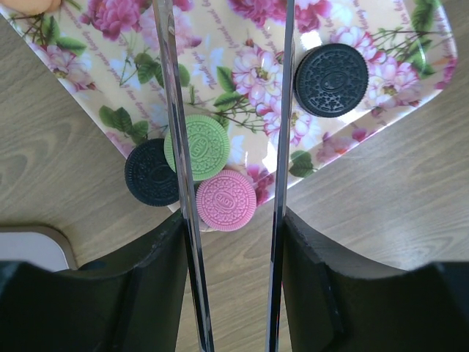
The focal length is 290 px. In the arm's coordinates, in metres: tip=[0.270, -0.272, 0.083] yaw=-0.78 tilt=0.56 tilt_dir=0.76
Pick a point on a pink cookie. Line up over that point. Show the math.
Pink cookie: pixel (225, 196)
Where the gripper would land: (233, 176)
Error right in the picture ≈ -0.006 m
Error up in the picture ≈ -0.013 m
Picture right, in the arm's axes = (cos(yaw), sin(yaw)) = (cos(-0.78), sin(-0.78)) = (0.711, -0.703)
Picture up, in the arm's axes = (-sin(yaw), cos(yaw)) = (0.703, 0.711)
Move = error right × picture right + error up × picture up = -0.006 × (0.711, -0.703) + (-0.013) × (0.703, 0.711) = (-0.013, -0.005) m
Goal = tip + move = (0.270, -0.272) + (-0.013, -0.005) = (0.257, -0.277) m
Distance to move = √((-0.013)² + (-0.005)²) = 0.014 m
Lined up before moving (within 0.02 m)? 0.014 < 0.02, so yes
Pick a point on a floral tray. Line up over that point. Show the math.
Floral tray: pixel (98, 45)
Where the gripper would land: (233, 176)
Error right in the picture ≈ -0.086 m
Error up in the picture ≈ 0.088 m
Picture right, in the arm's axes = (cos(yaw), sin(yaw)) = (cos(-0.78), sin(-0.78)) = (0.711, -0.703)
Picture up, in the arm's axes = (-sin(yaw), cos(yaw)) = (0.703, 0.711)
Move = error right × picture right + error up × picture up = -0.086 × (0.711, -0.703) + 0.088 × (0.703, 0.711) = (0.001, 0.123) m
Goal = tip + move = (0.270, -0.272) + (0.001, 0.123) = (0.271, -0.149) m
Distance to move = √(0.001² + 0.123²) = 0.123 m
Lined up before moving (within 0.02 m)? 0.123 ≥ 0.02, so no
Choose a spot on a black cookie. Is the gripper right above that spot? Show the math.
Black cookie: pixel (331, 76)
Where the gripper would land: (233, 176)
Error right in the picture ≈ 0.063 m
Error up in the picture ≈ 0.067 m
Picture right, in the arm's axes = (cos(yaw), sin(yaw)) = (cos(-0.78), sin(-0.78)) = (0.711, -0.703)
Picture up, in the arm's axes = (-sin(yaw), cos(yaw)) = (0.703, 0.711)
Move = error right × picture right + error up × picture up = 0.063 × (0.711, -0.703) + 0.067 × (0.703, 0.711) = (0.092, 0.003) m
Goal = tip + move = (0.270, -0.272) + (0.092, 0.003) = (0.362, -0.269) m
Distance to move = √(0.092² + 0.003²) = 0.092 m
Lined up (within 0.02 m)? 0.092 ≥ 0.02, so no
